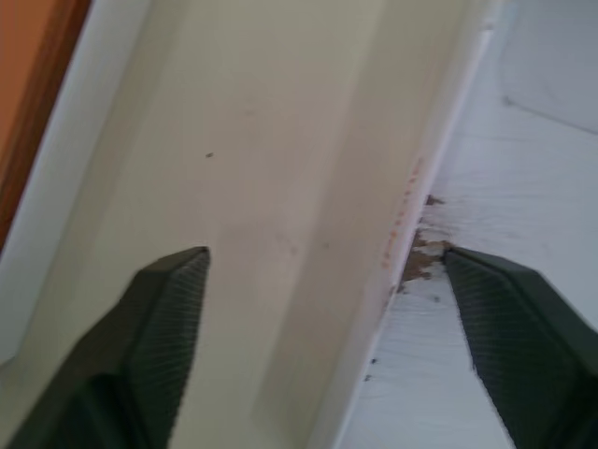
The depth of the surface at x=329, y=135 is 11.5cm.
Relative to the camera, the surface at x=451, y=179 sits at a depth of 10.9cm.
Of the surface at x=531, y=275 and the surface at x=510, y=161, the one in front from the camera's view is the surface at x=531, y=275.
